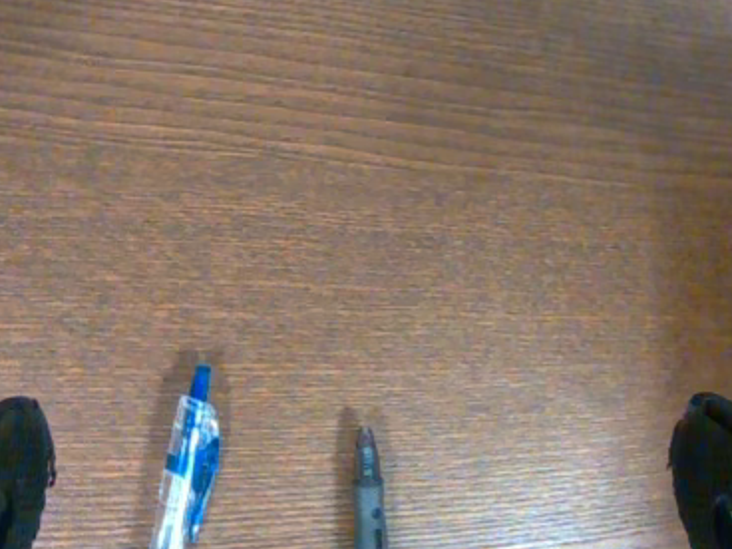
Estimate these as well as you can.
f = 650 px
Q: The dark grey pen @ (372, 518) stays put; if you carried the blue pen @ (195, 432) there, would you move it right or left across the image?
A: right
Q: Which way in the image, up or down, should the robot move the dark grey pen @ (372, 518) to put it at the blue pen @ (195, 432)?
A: up
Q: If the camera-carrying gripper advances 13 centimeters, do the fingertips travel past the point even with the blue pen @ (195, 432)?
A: yes
